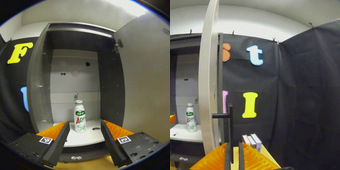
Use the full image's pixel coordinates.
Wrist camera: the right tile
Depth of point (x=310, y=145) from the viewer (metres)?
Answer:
Estimated at 0.613 m.
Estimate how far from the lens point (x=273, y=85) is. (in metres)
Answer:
Looks like 0.960 m.
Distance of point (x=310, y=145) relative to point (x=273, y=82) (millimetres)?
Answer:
They're about 684 mm apart.
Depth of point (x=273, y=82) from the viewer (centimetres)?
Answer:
It's roughly 96.0 cm from the lens.
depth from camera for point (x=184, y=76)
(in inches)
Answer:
I'd say 21.9 in.
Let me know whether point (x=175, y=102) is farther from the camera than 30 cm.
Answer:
Yes
